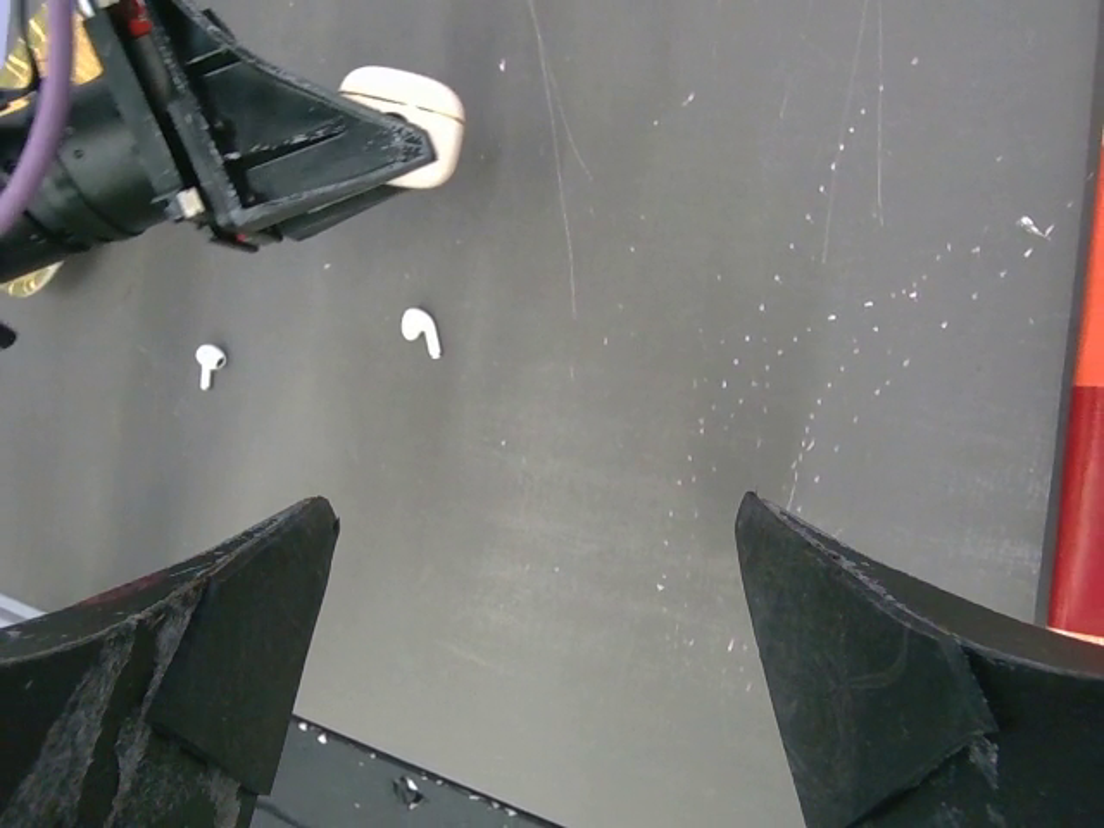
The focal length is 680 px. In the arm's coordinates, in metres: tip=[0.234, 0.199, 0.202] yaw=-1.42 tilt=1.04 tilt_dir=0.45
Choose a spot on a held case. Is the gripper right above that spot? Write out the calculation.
Held case: at (445, 138)
Where the gripper would land: (714, 497)
Error right in the picture ~ -0.088 m
Error up in the picture ~ 0.149 m
Picture right, in the arm's axes = (cos(yaw), sin(yaw)) = (cos(-1.42), sin(-1.42)) = (0.150, -0.989)
Picture up, in the arm's axes = (-sin(yaw), cos(yaw)) = (0.989, 0.150)
Move = error right * picture right + error up * picture up = -0.088 * (0.150, -0.989) + 0.149 * (0.989, 0.150) = (0.134, 0.109) m
Goal = tip + move = (0.234, 0.199) + (0.134, 0.109) = (0.368, 0.308) m
Distance to move = sqrt(0.134**2 + 0.109**2) = 0.173 m
Lined up (within 0.02 m)? 0.173 >= 0.02, so no
